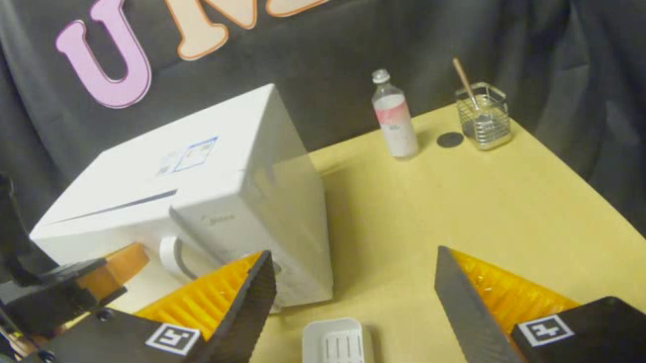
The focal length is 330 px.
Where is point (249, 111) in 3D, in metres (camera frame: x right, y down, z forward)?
(-0.098, -0.102, 0.402)

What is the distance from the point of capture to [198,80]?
622 mm

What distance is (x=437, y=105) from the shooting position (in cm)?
66.1

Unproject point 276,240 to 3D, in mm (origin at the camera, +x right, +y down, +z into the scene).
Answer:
(-45, 67, 303)

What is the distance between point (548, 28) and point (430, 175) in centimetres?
50.4

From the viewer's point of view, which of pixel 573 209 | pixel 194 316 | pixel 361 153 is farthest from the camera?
pixel 361 153

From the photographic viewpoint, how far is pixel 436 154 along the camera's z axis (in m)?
0.565

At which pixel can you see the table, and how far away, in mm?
(507,226), 384 mm

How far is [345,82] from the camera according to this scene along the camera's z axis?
62.5 cm

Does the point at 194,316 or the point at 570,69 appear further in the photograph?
the point at 570,69

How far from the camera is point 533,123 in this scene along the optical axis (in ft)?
2.283

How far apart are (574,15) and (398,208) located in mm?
674

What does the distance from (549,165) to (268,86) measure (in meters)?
0.481

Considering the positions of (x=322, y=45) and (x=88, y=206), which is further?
(x=322, y=45)

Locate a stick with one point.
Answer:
(462, 75)

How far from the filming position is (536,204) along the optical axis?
38.3cm

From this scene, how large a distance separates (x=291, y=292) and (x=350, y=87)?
47.3cm

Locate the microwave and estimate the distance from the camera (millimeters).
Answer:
(230, 196), 266 millimeters

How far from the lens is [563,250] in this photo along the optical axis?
0.309m

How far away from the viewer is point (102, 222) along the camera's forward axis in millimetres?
306
